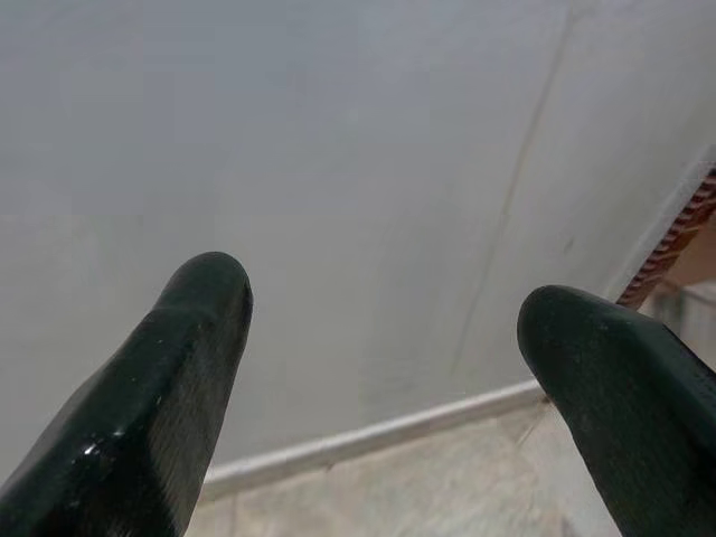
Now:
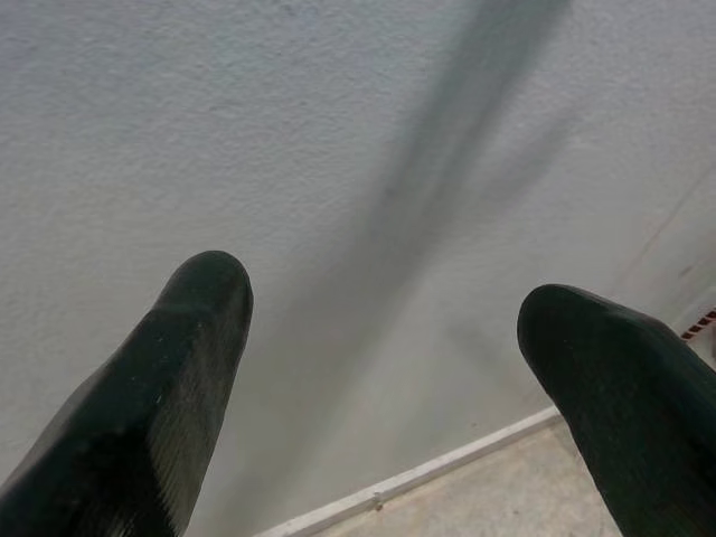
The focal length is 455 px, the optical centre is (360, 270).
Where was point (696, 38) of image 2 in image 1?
[445, 49]
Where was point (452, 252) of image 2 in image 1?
[319, 182]
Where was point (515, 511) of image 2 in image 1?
[452, 482]
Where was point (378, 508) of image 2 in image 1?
[329, 467]
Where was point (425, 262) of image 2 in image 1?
[300, 187]
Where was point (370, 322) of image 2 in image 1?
[270, 231]
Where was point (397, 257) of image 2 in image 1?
[278, 179]
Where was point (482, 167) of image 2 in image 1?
[321, 120]
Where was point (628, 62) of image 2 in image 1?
[400, 60]
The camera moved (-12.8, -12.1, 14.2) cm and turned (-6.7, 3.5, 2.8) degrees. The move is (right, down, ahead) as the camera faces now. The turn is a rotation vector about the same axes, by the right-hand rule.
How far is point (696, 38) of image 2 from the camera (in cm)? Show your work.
Match in image 1: (445, 49)
Lens distortion: small
With the camera's turn undone = (445, 49) rotated by (6.7, -3.5, -2.8) degrees = (408, -22)
Disparity in x = 408 - 696 = -288 px
Pixels from centre = 408 - 360 = 48 px
Depth = (focal length × move right - pixels from centre × move ahead) / disparity = (455 × (-12.8) - 48 × 14.2) / (-288) = (-5824 - 681.6) / (-288) = -6505.6 / (-288) = 22.6 cm
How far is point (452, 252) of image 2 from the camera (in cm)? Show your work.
Match in image 1: (319, 182)
Lens distortion: small
With the camera's turn undone = (319, 182) rotated by (6.7, -3.5, -2.8) degrees = (283, 127)
Disparity in x = 283 - 452 = -169 px
Pixels from centre = 283 - 360 = -77 px
Depth = (focal length × move right - pixels from centre × move ahead) / disparity = (455 × (-12.8) - (-77) × 14.2) / (-169) = (-5824 - (-1093.4)) / (-169) = -4730.6 / (-169) = 28.0 cm
